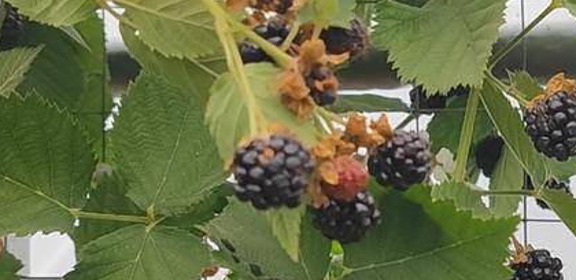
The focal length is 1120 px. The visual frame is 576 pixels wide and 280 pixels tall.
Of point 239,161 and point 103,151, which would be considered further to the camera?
point 103,151

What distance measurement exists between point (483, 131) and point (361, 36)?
0.27m

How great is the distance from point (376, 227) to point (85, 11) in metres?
0.15

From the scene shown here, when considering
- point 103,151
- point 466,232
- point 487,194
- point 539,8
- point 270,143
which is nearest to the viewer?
point 270,143

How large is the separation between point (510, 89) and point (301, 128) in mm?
238

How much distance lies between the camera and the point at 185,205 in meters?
0.48

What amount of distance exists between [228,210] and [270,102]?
0.51 feet

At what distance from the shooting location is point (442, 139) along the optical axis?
2.19 feet

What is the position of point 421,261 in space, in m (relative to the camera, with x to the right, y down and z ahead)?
(0.05, 0.05, 0.44)

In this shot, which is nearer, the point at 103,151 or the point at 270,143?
the point at 270,143

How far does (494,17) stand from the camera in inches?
19.6

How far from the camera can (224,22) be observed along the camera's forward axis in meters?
0.38

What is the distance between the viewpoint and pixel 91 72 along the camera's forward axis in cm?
69

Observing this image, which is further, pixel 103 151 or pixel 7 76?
pixel 103 151

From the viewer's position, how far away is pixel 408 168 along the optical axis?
0.40 metres

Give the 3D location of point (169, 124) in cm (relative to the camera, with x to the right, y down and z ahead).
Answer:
(-5, -1, 50)

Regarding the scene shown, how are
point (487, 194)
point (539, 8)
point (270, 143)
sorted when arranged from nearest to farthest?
point (270, 143), point (487, 194), point (539, 8)

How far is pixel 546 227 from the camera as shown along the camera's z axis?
1.03 meters

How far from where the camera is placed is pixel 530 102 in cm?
53

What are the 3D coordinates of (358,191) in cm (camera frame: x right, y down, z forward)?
(2, 2, 35)

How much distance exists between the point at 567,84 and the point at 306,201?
0.70ft

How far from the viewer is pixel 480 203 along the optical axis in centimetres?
54

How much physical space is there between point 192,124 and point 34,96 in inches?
2.8
